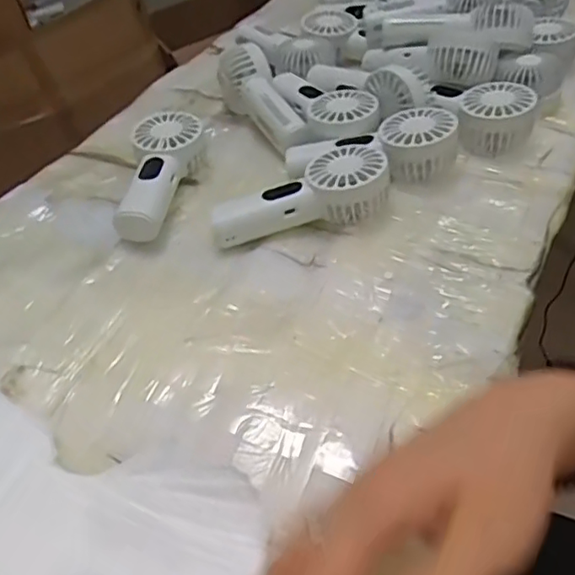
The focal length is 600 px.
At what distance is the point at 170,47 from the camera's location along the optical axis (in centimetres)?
161.9

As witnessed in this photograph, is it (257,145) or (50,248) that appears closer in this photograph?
(50,248)

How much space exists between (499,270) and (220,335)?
0.20 meters

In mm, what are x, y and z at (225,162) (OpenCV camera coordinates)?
(-56, -112, 539)

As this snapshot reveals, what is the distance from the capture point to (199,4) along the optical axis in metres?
1.50

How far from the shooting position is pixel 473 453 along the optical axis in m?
0.22

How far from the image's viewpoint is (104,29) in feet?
5.17

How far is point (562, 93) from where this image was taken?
54.7cm

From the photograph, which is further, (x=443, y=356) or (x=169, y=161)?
(x=169, y=161)

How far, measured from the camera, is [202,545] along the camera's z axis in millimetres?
307

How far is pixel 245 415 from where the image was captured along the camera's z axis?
34.8cm

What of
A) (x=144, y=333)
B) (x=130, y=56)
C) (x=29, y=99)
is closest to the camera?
(x=144, y=333)

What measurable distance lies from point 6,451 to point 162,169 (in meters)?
0.24

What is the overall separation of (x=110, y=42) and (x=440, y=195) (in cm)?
140.8

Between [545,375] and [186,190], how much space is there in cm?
34.5

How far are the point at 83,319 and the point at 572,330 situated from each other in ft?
4.15

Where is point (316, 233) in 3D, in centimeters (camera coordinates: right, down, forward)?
(2.2, -4.0, 45.0)

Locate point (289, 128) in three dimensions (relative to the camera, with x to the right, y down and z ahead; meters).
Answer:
(0.002, -0.136, 0.514)

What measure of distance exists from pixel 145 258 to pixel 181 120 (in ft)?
0.45

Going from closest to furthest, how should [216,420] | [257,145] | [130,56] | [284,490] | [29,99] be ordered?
[284,490] < [216,420] < [257,145] < [29,99] < [130,56]

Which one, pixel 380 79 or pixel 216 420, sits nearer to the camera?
pixel 216 420

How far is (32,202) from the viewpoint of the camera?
0.52 metres

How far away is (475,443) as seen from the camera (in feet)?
0.75
